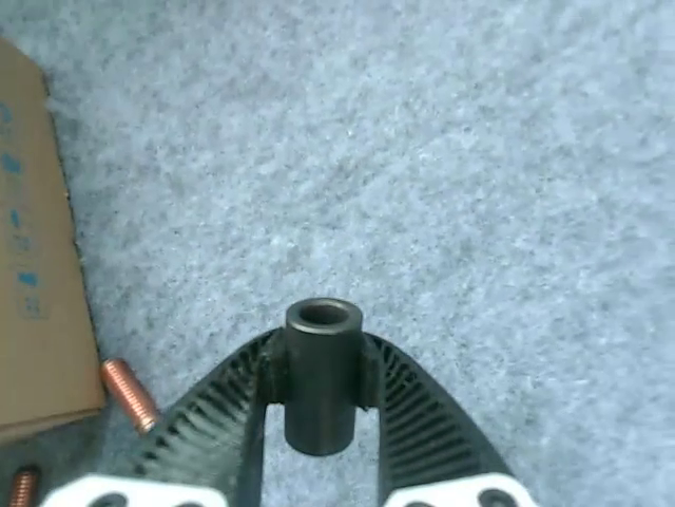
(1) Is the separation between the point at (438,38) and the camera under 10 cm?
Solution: no
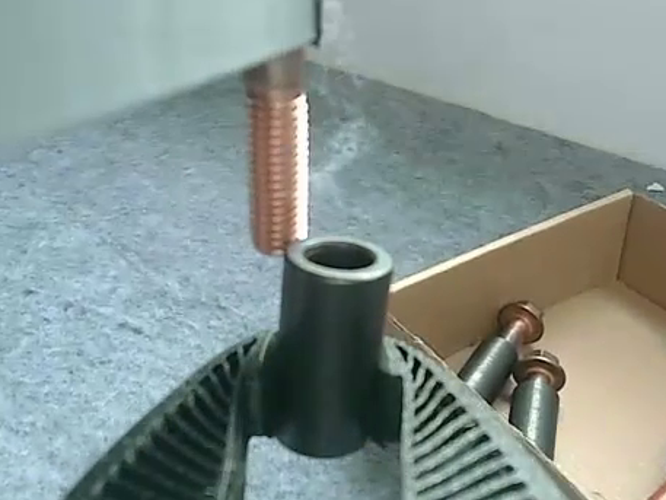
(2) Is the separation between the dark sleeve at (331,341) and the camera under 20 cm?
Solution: yes
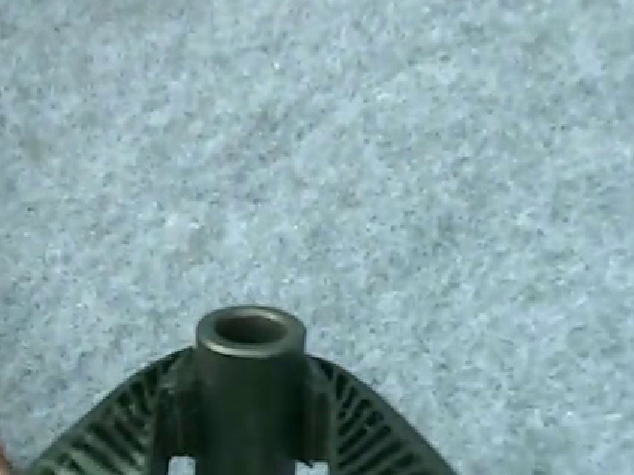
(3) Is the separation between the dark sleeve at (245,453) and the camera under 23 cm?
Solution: yes
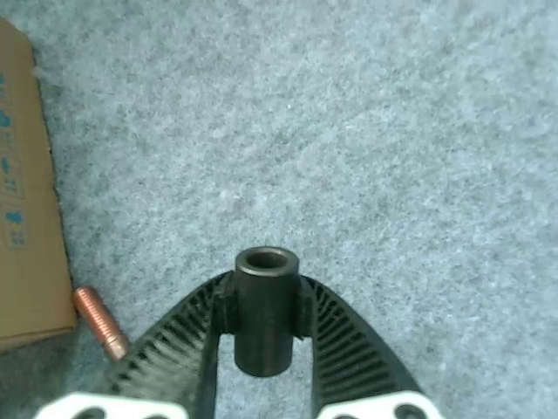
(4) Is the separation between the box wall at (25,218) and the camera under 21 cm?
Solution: yes
